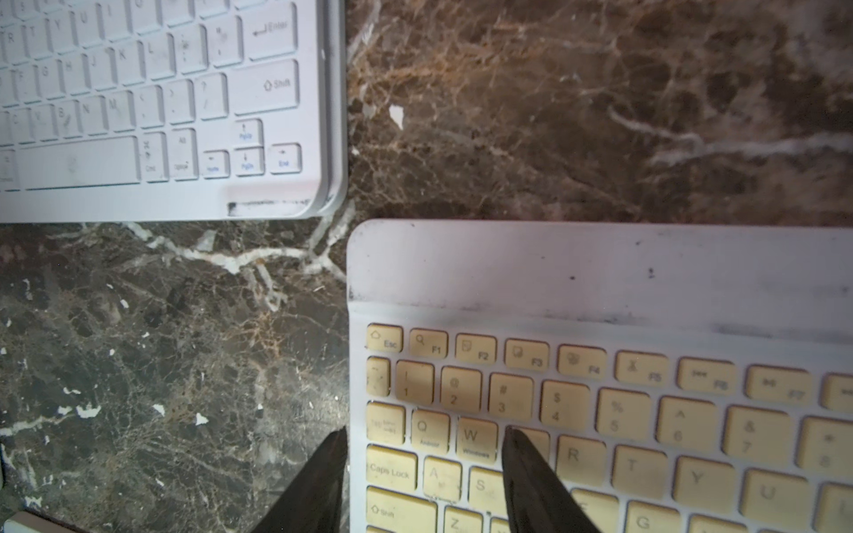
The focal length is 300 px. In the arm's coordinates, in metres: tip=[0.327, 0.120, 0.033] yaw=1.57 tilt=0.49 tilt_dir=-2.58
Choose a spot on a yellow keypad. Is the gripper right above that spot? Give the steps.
Yellow keypad: at (647, 415)
Where the gripper would land: (434, 421)
Offset right in the picture ≈ 0.066 m
Offset up in the picture ≈ 0.011 m
Picture right, in the arm's axes = (cos(yaw), sin(yaw)) = (cos(1.57), sin(1.57)) = (0.001, 1.000)
Picture up, in the arm's axes = (-sin(yaw), cos(yaw)) = (-1.000, 0.001)
Move = offset right · picture right + offset up · picture up = 0.066 · (0.001, 1.000) + 0.011 · (-1.000, 0.001) = (-0.011, 0.066) m
Target = tip + move = (0.327, 0.120) + (-0.011, 0.066) = (0.316, 0.186) m
Length of the move = √((-0.011)² + 0.066²) = 0.067 m
Lined up (within 0.02 m)? 0.067 ≥ 0.02, so no
